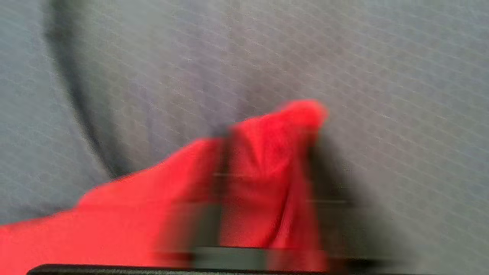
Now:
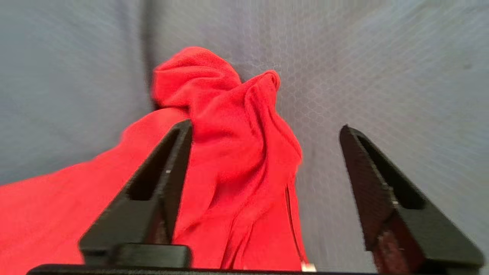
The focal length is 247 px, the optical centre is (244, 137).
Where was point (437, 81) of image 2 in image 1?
out of view
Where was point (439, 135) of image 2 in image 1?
out of view
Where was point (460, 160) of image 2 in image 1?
out of view
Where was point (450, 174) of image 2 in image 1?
out of view
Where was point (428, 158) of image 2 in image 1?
out of view
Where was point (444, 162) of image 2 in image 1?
out of view
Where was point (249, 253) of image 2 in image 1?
out of view
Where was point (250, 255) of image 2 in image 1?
out of view
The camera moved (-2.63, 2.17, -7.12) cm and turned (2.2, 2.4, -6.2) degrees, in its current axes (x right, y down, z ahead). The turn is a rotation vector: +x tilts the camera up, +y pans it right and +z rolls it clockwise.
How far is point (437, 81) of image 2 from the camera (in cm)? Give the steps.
In image 1: out of view, so can't triangulate
Depth by eye ≈ 24.4 cm
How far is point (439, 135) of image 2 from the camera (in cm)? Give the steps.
In image 1: out of view, so can't triangulate
Depth by eye ≈ 24.3 cm
